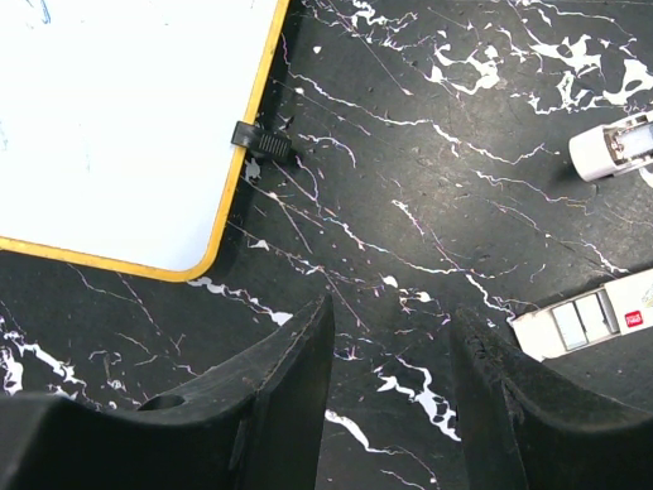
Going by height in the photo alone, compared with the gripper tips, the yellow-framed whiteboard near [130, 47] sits higher.
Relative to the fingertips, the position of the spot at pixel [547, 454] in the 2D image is lower.
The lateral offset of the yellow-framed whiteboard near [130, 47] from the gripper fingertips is 13 centimeters left.
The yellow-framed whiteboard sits 24 centimeters from the camera.
